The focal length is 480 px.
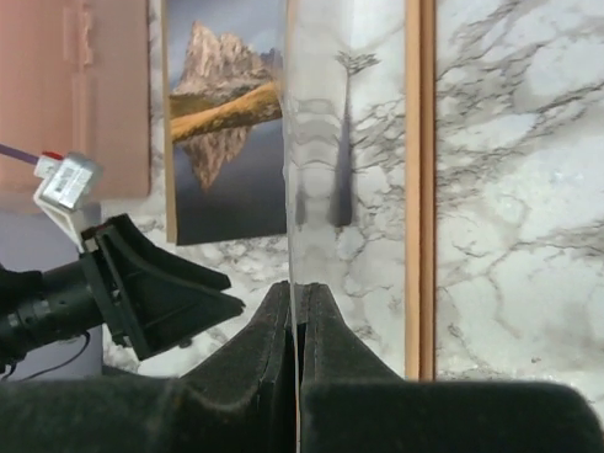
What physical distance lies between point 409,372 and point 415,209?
144mm

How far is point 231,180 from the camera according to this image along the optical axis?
599mm

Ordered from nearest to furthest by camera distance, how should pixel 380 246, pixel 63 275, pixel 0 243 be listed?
pixel 63 275
pixel 380 246
pixel 0 243

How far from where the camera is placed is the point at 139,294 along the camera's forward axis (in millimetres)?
366

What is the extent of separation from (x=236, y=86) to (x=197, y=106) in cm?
7.7

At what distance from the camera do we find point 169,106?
687 millimetres

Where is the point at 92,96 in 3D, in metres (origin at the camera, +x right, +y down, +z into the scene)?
(-0.273, -0.170, 0.641)

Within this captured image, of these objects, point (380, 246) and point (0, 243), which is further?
point (0, 243)

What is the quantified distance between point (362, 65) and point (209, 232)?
286 millimetres

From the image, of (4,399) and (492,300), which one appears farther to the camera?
(492,300)

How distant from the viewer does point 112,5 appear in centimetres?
67.5

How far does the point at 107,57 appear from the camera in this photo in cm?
66.3

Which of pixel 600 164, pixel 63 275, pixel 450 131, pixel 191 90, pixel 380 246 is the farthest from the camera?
pixel 191 90

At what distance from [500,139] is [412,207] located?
0.298 feet

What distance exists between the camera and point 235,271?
23.58 inches

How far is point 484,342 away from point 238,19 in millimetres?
464

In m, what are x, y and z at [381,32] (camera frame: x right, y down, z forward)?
(0.077, -0.187, 0.463)

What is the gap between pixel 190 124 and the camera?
65.4cm

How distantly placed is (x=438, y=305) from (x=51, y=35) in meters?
0.565

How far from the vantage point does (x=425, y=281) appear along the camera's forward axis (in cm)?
42.4

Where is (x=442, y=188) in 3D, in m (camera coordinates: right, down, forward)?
(0.124, -0.033, 0.421)

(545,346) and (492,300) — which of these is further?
(492,300)

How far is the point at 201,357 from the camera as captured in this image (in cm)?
64.5
